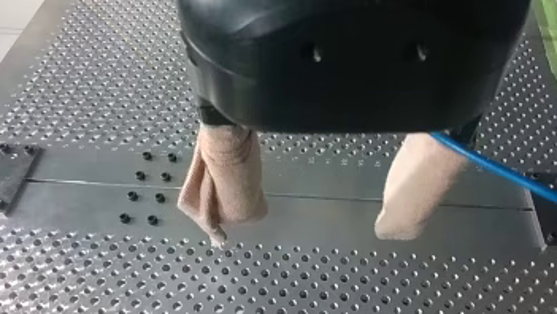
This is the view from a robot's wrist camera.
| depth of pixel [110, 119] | 0.644 m |
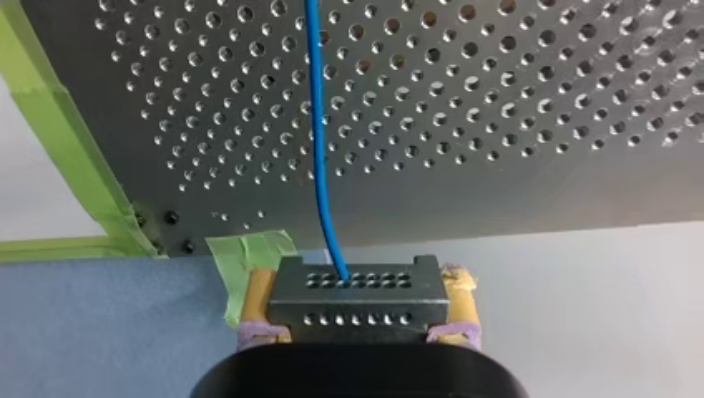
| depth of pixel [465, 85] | 0.289 m |
